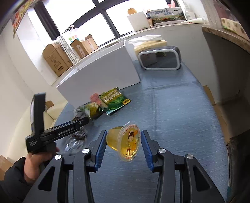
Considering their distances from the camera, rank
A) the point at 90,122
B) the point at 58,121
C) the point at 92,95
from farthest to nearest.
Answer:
1. the point at 58,121
2. the point at 92,95
3. the point at 90,122

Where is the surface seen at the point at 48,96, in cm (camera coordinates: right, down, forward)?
(-96.5, -14.5, 95.2)

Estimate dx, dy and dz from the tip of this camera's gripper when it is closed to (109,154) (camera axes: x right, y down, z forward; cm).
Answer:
(-2.6, 4.9, 3.5)

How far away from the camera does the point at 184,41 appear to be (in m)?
0.359

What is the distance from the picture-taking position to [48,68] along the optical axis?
0.765 metres

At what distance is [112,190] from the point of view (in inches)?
4.40

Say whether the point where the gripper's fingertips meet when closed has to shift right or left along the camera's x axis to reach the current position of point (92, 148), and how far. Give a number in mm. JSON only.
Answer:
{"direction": "left", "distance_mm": 29}

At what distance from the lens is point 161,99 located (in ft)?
0.650

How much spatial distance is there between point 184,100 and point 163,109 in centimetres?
5.0

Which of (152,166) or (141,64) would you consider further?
(141,64)

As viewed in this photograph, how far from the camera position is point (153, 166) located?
0.062 m

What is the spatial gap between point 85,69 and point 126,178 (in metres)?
0.281

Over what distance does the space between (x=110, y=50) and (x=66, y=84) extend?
24.9cm

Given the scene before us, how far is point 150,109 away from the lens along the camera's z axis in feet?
0.636

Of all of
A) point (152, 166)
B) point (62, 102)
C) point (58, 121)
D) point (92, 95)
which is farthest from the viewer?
point (62, 102)

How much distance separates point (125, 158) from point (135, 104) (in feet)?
0.471

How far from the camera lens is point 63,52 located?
73.5 cm

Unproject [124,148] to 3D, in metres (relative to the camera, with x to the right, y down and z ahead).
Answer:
(0.001, 0.043, 0.097)

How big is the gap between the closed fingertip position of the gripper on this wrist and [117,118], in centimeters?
9.2

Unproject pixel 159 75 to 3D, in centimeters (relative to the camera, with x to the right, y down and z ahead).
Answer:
(10.8, -9.5, 25.9)

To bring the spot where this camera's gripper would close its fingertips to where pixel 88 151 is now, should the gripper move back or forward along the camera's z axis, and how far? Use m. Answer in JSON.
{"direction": "back", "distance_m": 0.055}

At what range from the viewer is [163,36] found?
0.375 metres

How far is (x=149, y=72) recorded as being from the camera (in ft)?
0.969

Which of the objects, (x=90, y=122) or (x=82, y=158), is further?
(x=90, y=122)

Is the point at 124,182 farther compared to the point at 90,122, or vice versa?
the point at 90,122

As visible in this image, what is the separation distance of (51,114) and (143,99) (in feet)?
4.474

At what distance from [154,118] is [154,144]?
0.097m
